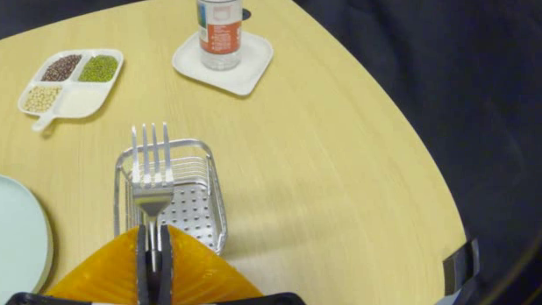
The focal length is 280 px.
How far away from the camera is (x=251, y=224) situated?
275 millimetres

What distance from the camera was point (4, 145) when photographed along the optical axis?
0.862 ft

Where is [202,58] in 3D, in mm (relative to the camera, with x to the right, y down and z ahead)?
(-93, -154, 373)

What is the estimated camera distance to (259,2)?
524 mm

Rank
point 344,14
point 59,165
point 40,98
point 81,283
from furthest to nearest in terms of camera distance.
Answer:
point 344,14 > point 40,98 > point 59,165 > point 81,283

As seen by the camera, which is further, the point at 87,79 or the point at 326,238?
the point at 87,79

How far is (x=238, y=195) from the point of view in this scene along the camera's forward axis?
0.955 ft

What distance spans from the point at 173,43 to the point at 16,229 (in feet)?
1.34

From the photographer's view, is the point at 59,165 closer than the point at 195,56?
Yes

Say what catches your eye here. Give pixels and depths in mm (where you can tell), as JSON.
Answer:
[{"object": "pale green plate", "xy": [16, 241], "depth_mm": 200}, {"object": "fork", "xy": [151, 185]}, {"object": "silver wire cutlery holder", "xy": [201, 206]}]

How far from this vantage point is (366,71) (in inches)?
16.62

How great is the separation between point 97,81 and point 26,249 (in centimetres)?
28.8

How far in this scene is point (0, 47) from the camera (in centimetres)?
36.6

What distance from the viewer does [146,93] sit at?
1.162 feet

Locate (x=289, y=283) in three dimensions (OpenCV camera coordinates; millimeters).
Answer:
(31, 144, 245)

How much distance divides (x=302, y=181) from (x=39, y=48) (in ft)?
1.81

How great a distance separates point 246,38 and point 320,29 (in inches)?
6.11

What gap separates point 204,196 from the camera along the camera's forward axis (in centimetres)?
27.8
